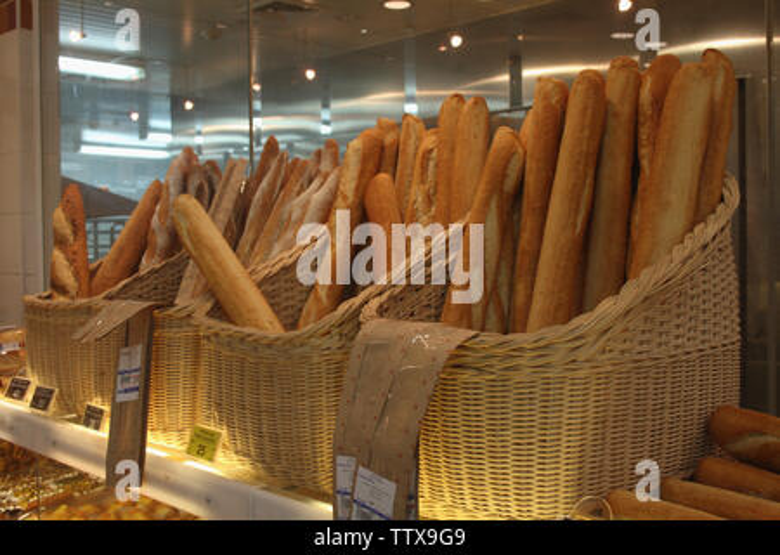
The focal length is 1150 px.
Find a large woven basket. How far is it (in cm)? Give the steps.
Position in the image: (581, 389)
Endpoints: (422, 476), (737, 306)
Size in pixels = sqrt((737 - 422)^2 + (476 - 306)^2) = 358 px
Real size: about 52.8 cm
Depth = focal length * real size / size in pixels = 1150 * 52.8 / 358 = 169.6 cm
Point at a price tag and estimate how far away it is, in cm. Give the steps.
Position in the image: (129, 373)
Endpoints: (125, 401), (134, 346)
Size in pixels = sqrt((134 - 125)^2 + (401 - 346)^2) = 56 px
Real size: about 11.1 cm
Depth = focal length * real size / size in pixels = 1150 * 11.1 / 56 = 227.9 cm
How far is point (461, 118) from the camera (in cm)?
211.6
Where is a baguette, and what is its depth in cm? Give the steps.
Position in the image: (569, 205)
Endpoints: (545, 326), (590, 70)
Size in pixels = sqrt((590 - 545)^2 + (326 - 70)^2) = 260 px
Real size: about 42.3 cm
Depth = focal length * real size / size in pixels = 1150 * 42.3 / 260 = 187.1 cm
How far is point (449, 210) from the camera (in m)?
2.11
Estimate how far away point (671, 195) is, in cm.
180.2
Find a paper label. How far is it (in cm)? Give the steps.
Position in the image: (344, 484)
Endpoints: (342, 519), (345, 457)
Size in pixels = sqrt((345 - 342)^2 + (519 - 457)^2) = 62 px
Real size: about 9.4 cm
Depth = focal length * real size / size in pixels = 1150 * 9.4 / 62 = 174.4 cm
